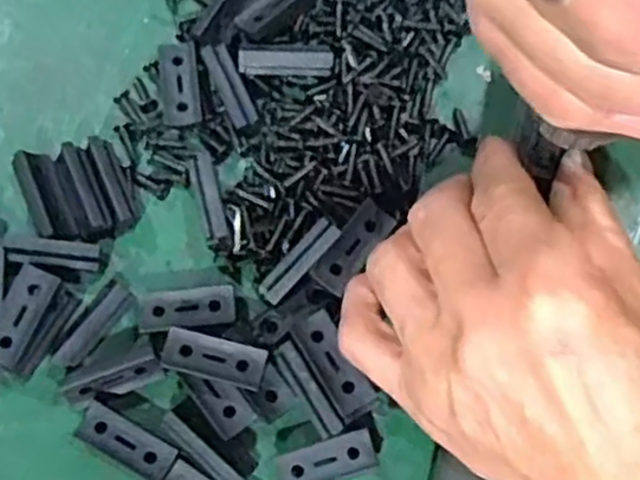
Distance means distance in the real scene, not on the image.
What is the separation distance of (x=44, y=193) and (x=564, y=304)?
7.35 inches

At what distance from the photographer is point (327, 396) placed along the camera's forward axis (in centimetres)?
26.4

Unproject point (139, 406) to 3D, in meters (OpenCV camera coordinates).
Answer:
(-0.063, 0.058, 0.273)

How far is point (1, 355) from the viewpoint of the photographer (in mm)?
263

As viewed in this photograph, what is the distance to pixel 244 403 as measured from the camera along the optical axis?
270 millimetres

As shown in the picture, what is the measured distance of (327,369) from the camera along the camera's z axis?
26.6 cm

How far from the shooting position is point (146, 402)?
275mm

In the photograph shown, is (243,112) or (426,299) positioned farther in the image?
(243,112)

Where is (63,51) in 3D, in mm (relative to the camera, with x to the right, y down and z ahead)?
(-102, -75, 312)

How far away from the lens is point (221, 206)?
0.28m

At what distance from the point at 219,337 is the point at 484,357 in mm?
99

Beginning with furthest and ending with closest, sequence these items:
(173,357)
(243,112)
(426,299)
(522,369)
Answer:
(243,112) → (173,357) → (426,299) → (522,369)

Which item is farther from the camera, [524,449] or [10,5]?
[10,5]

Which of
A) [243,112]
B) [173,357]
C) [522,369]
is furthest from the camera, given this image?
[243,112]

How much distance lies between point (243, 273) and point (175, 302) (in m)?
0.03

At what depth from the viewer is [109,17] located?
1.035 feet

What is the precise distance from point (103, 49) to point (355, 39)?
9.9cm

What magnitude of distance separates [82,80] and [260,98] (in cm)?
7.1

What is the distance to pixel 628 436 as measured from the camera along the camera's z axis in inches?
8.06

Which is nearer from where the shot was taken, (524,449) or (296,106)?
(524,449)

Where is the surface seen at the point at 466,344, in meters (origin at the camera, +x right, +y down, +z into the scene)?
(0.040, 0.028, 0.214)

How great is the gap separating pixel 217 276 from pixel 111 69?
94mm

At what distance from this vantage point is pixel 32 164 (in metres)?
0.29
